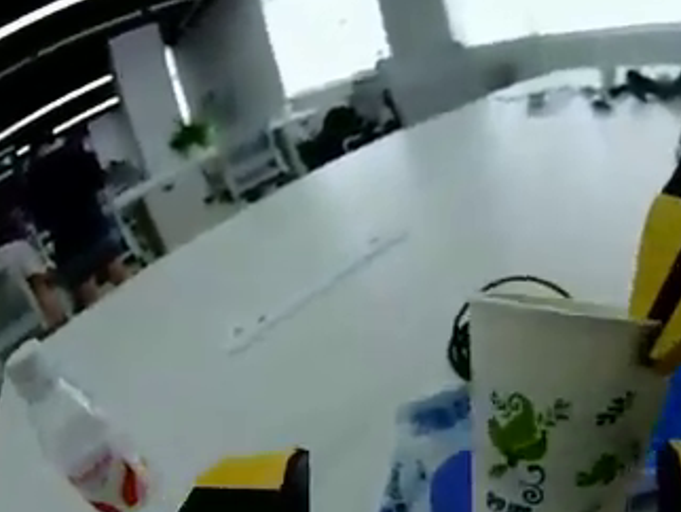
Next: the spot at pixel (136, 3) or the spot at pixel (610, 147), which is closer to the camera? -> the spot at pixel (610, 147)
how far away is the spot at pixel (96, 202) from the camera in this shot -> 2.4 m
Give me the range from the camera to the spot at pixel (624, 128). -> 0.7 m
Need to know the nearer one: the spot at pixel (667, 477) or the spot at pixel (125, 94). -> the spot at pixel (667, 477)
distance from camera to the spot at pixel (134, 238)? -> 2.9 m
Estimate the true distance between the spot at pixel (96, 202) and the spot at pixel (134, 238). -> 0.6 m
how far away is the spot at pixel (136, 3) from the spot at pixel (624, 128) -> 5.3 m
